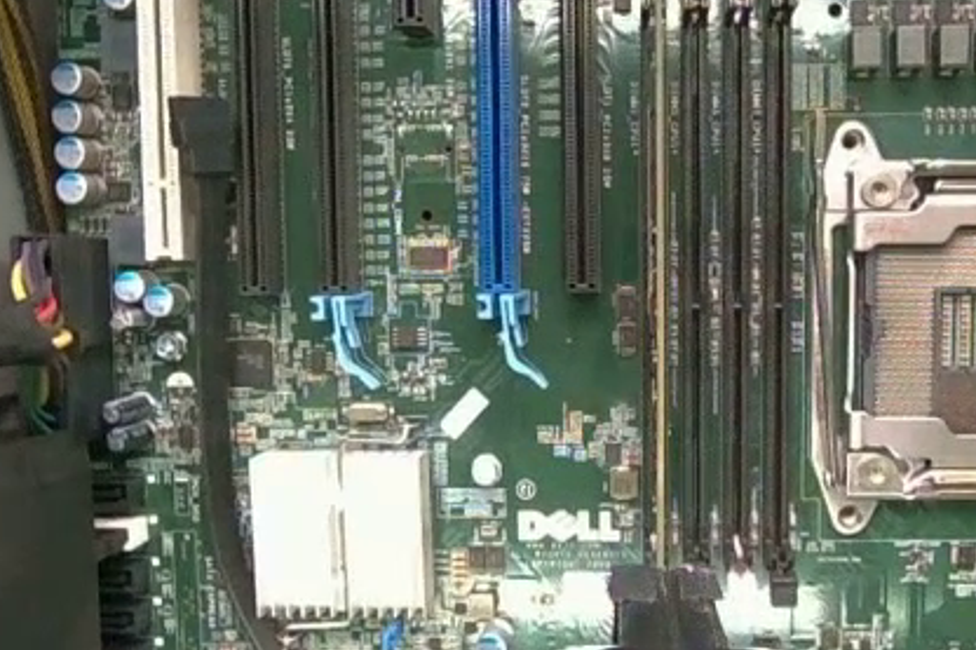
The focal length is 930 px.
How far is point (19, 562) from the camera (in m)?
0.20
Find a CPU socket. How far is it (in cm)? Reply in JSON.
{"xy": [965, 315], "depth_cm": 23.1}
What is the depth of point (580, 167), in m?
0.23
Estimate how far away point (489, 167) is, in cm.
22.8
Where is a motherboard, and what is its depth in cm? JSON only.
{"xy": [700, 212], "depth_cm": 23.2}
